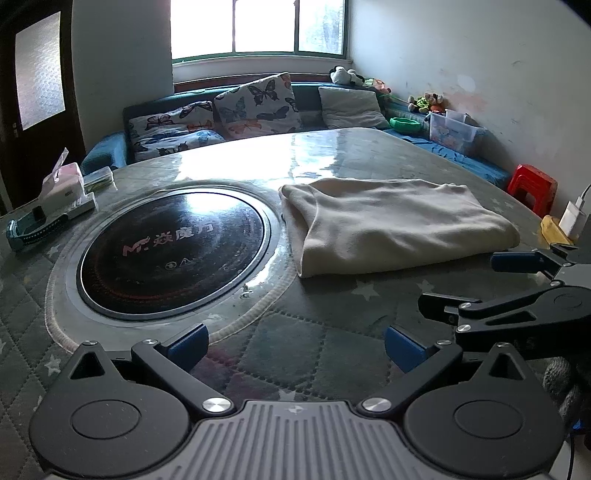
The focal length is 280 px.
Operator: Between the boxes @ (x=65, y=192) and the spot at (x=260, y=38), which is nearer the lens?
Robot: The nearer one is the boxes @ (x=65, y=192).
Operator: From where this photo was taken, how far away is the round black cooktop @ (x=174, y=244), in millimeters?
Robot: That's 287 millimeters.
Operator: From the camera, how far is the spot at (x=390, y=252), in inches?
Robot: Estimated at 9.6 inches.
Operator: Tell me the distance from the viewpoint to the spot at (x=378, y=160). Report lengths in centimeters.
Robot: It's roughly 50.9 centimeters from the lens.
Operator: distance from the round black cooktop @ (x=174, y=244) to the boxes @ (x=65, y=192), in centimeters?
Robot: roughly 28.5 centimeters
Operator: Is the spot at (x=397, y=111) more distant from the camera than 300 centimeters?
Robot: No
